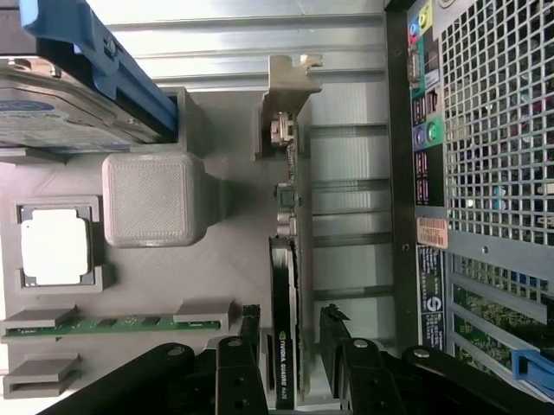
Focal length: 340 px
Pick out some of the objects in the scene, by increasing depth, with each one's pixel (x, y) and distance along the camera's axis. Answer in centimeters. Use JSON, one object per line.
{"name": "gray plastic block", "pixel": [154, 199], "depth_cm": 10.0}
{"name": "hard drive", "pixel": [67, 85], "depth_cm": 10.5}
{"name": "gray plastic block", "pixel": [17, 156], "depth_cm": 20.3}
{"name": "gray plastic block", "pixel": [193, 124], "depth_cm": 21.6}
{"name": "gray plastic block", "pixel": [44, 375], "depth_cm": 21.8}
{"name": "gray plastic block", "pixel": [42, 317], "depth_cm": 21.9}
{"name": "green RAM stick", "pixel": [78, 325], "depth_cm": 22.3}
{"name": "gray plastic block", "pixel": [78, 203], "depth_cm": 22.5}
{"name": "gray plastic block", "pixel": [103, 277], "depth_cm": 22.9}
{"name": "gray plastic block", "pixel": [203, 309], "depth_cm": 23.0}

